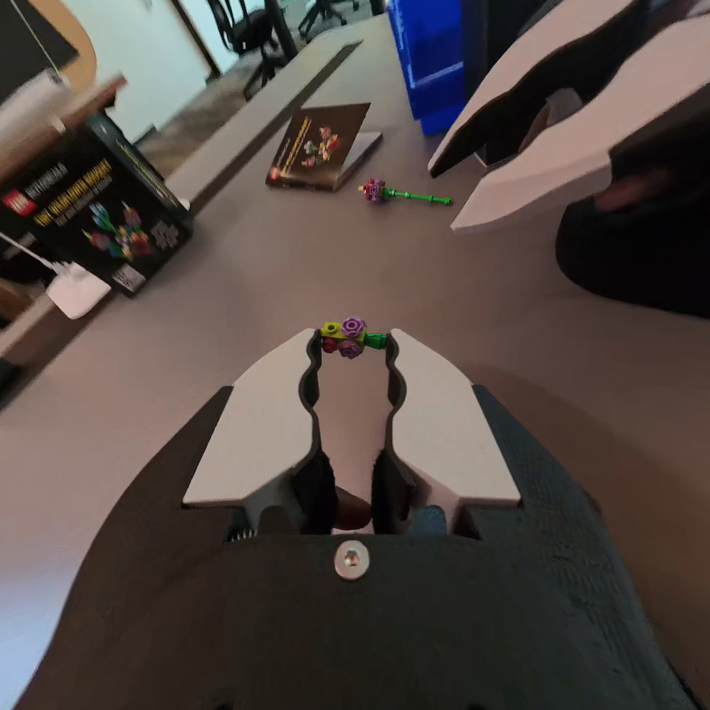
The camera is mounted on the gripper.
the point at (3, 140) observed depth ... 31.0cm
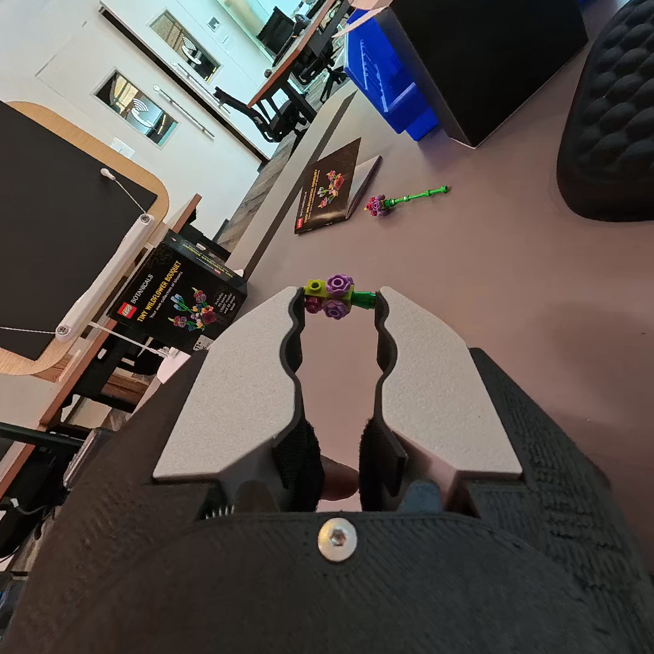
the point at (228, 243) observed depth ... 414.5cm
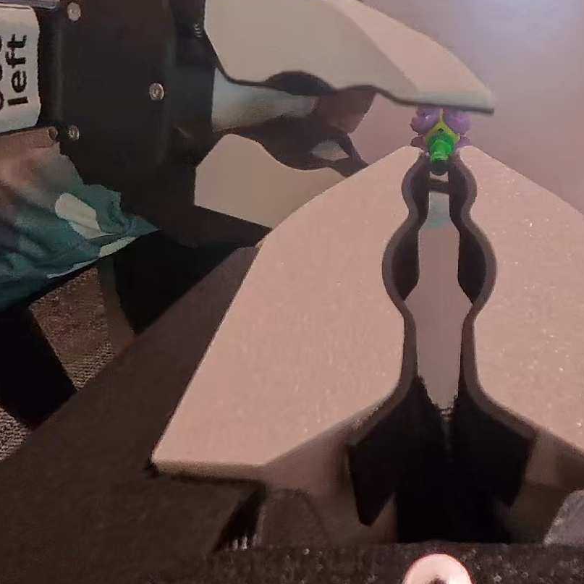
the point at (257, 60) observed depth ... 17.2cm
